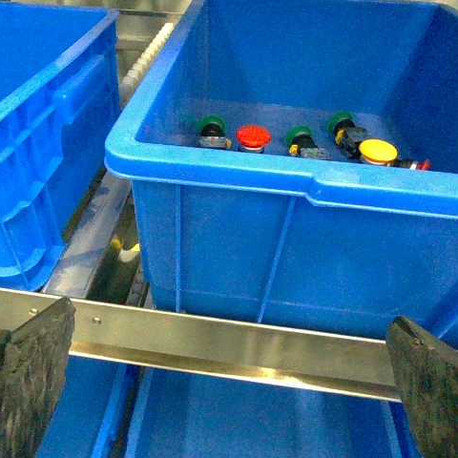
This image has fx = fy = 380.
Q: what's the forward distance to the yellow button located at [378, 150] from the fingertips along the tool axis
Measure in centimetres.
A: 36.1 centimetres
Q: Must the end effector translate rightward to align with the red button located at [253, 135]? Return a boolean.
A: true
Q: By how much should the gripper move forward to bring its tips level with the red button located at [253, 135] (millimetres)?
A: 369 millimetres
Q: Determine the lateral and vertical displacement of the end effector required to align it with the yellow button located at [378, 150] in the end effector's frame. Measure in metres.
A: right: 0.210 metres and down: 0.070 metres
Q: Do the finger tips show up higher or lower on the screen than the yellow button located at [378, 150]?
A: lower
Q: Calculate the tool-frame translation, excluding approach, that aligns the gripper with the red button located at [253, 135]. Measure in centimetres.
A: right: 6.1 centimetres and down: 5.6 centimetres
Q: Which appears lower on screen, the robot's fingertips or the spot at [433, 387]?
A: the spot at [433, 387]
